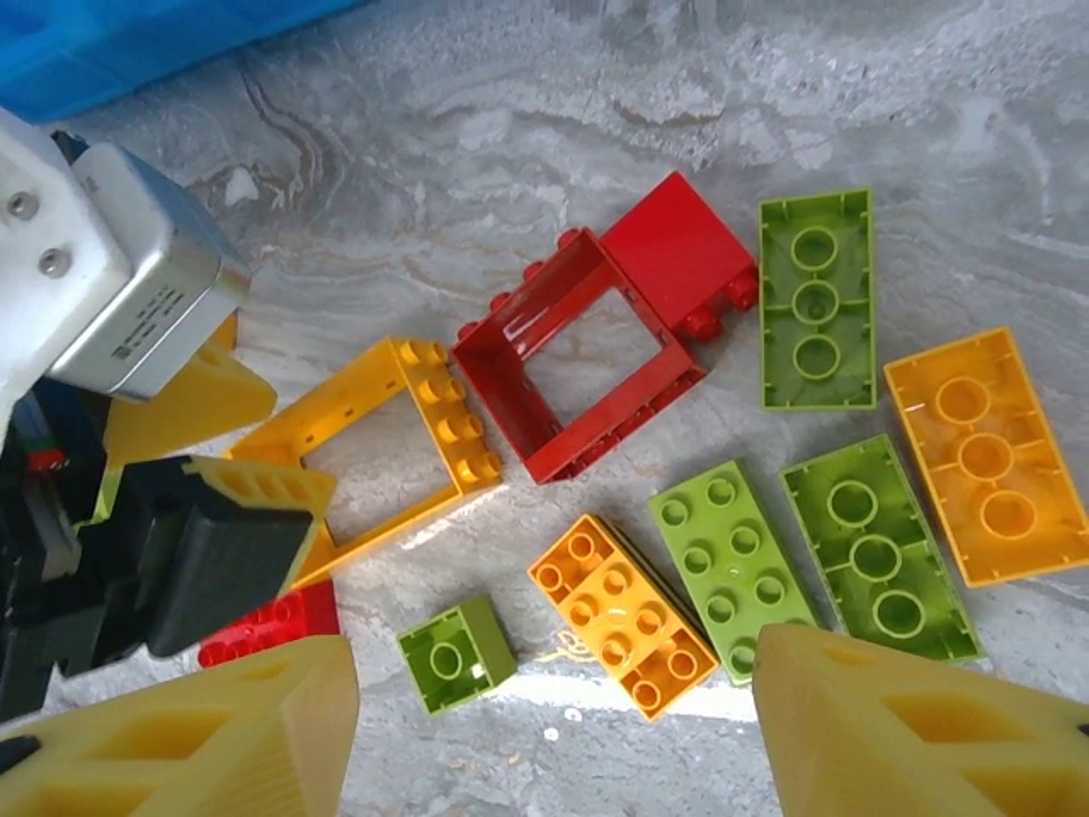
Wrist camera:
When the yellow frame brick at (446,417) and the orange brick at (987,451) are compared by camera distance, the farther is the yellow frame brick.
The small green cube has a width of 3.7 cm.
